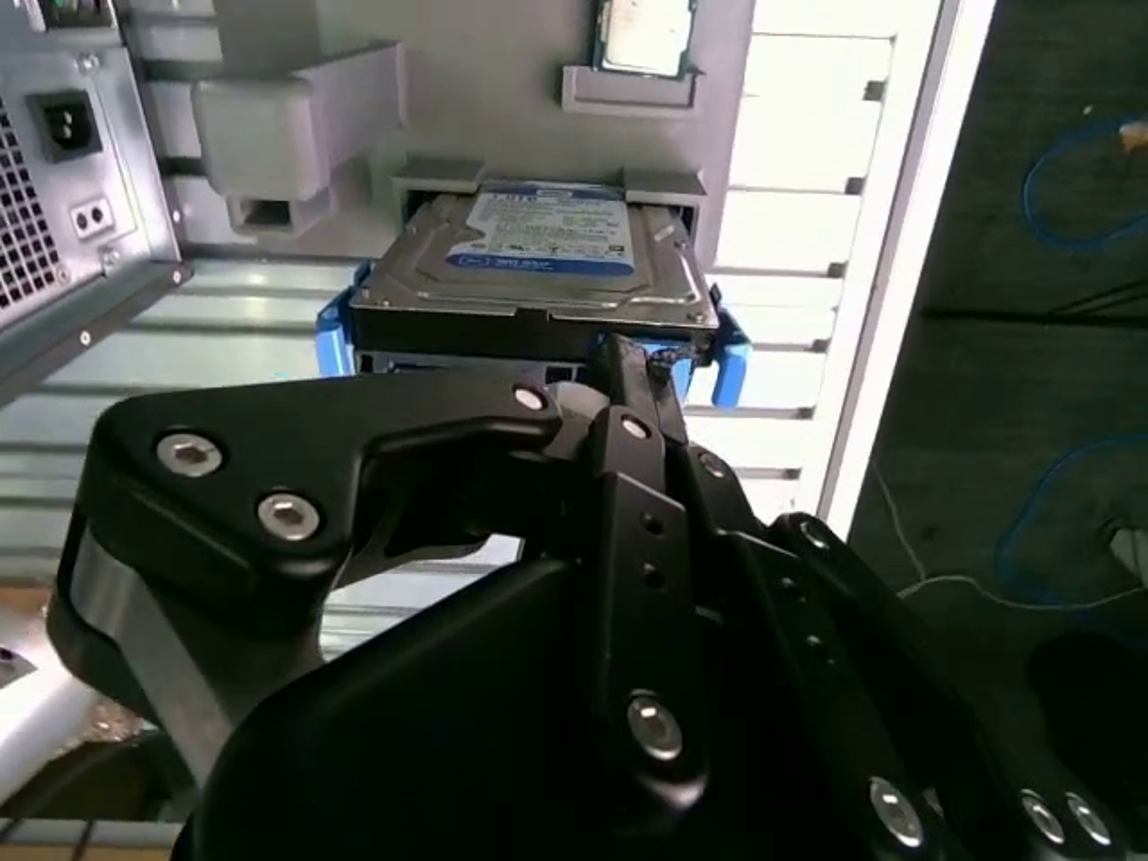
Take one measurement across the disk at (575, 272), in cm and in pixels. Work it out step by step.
True size: about 10.0 cm
Endpoints: (375, 266), (703, 277)
Size in the image = sqrt((703 - 375)^2 + (277 - 266)^2) = 328 px
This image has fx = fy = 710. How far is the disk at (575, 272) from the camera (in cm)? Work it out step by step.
Distance = focal length * true size / size in the image = 710 * 10.0 / 328 = 21.6 cm
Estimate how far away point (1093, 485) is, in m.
1.366
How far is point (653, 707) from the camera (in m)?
0.066
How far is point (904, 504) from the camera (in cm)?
142.1
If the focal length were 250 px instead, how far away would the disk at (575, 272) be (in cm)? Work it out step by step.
Distance = focal length * true size / size in the image = 250 * 10.0 / 328 = 7.6 cm
